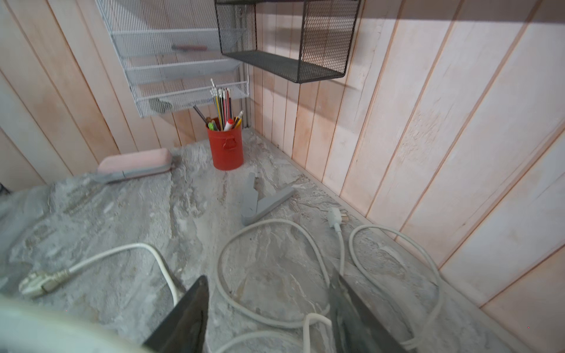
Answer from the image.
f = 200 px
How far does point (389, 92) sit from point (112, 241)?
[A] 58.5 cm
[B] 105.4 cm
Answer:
A
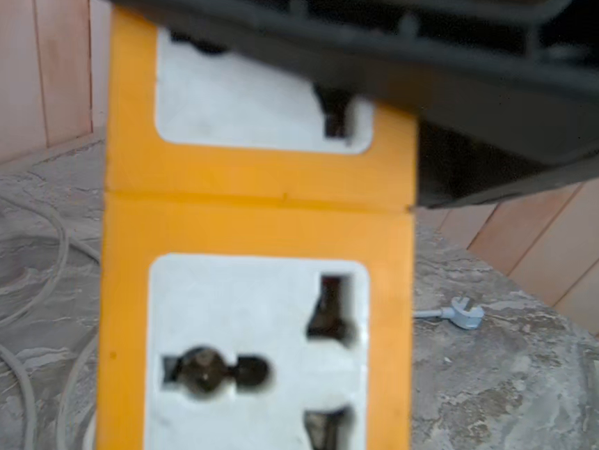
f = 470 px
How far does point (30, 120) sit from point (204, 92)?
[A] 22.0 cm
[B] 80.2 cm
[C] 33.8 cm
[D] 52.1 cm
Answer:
D
